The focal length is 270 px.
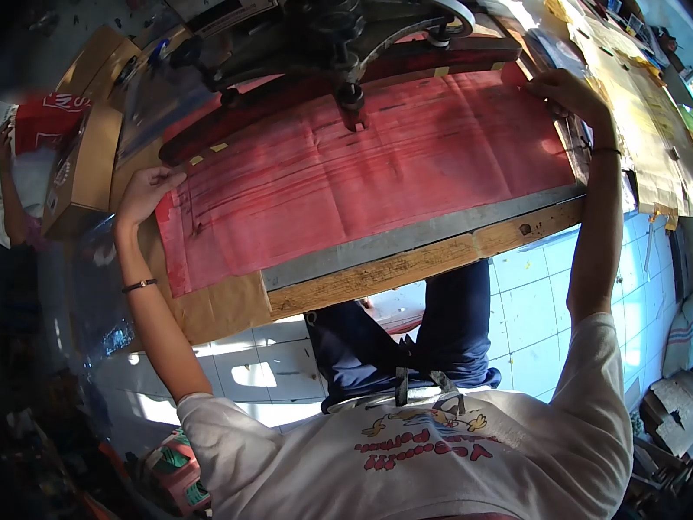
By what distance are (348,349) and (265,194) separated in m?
0.356

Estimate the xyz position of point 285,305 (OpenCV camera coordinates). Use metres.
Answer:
(-0.070, 0.053, 0.302)

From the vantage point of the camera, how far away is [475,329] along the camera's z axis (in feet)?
1.360

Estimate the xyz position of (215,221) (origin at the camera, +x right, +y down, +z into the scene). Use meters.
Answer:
(-0.172, -0.050, 0.317)

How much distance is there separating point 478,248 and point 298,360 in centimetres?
108.9

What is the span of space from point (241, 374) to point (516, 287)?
140.1 cm

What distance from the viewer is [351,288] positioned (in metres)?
0.290

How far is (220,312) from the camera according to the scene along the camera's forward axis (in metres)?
0.310

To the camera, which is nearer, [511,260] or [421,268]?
[421,268]

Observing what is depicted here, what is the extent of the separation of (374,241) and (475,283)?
0.750 ft

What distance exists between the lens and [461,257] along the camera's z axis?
276 millimetres

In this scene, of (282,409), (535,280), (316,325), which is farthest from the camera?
(282,409)

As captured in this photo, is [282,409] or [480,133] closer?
[480,133]

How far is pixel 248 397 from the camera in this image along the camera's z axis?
1188 millimetres

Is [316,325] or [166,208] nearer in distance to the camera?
[166,208]

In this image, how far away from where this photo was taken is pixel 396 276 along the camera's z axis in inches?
11.23

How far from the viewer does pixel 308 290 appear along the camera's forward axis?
29.8cm

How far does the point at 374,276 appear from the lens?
0.289 m

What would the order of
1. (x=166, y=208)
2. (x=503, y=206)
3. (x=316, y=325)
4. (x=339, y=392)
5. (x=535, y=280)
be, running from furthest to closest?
(x=535, y=280) → (x=316, y=325) → (x=339, y=392) → (x=166, y=208) → (x=503, y=206)

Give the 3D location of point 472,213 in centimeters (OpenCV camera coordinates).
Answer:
(14.2, -5.2, 27.3)

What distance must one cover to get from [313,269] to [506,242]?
22.5 cm

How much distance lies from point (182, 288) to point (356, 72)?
33.5cm

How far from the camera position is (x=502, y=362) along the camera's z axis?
39.79 inches
